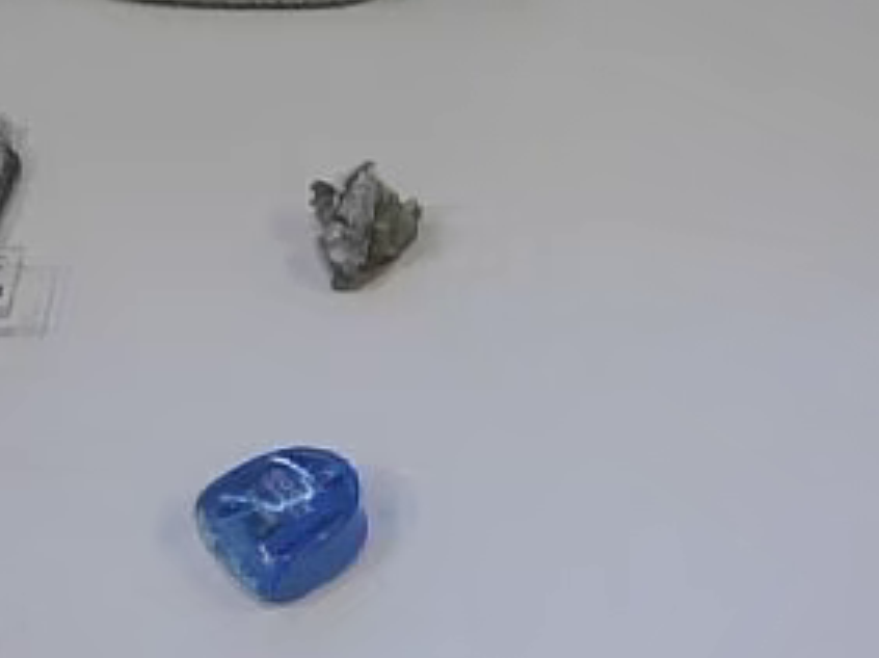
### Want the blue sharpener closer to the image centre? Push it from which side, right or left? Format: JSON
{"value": "left"}

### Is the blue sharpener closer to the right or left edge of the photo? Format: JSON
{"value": "left"}

